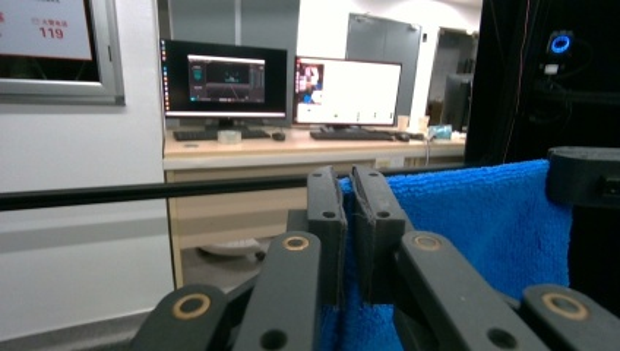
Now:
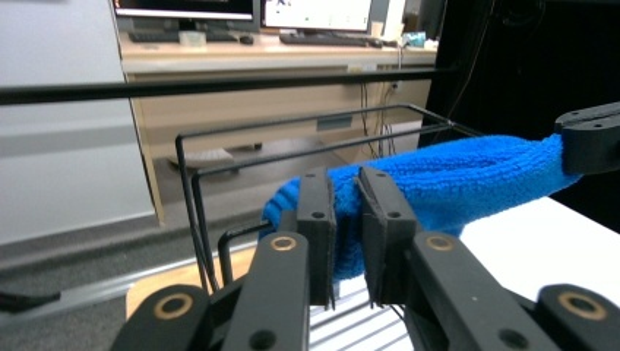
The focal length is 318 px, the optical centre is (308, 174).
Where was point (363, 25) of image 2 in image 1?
[389, 120]
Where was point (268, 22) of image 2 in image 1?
[299, 119]
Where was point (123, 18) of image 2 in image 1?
[171, 118]
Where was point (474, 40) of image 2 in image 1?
[502, 136]
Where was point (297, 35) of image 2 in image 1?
[326, 130]
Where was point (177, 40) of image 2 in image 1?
[215, 138]
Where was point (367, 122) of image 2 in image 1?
hidden
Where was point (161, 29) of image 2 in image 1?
[203, 127]
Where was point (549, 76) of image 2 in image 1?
hidden
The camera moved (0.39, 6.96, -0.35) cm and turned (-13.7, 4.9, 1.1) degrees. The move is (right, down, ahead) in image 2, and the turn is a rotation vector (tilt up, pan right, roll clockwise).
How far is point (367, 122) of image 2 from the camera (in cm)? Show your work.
In image 1: hidden, so can't triangulate
Estimated depth ~ 166.2 cm
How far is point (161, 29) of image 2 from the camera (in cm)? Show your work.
In image 1: (203, 127)
Lens distortion: small
Without the rotation = (203, 127) rotated by (13.7, -4.9, -1.1) degrees = (162, 44)
Shift in y = 44 - 29 = 15 px
Pixels from centre = 44 - 174 = -130 px
Depth = (focal length * move down - pixels from centre * move ahead) / shift = (318 * 6.96 - (-130) * (-0.35)) / 15 = (2213.28 - 45.5) / 15 = 2167.78 / 15 = 144.5 cm
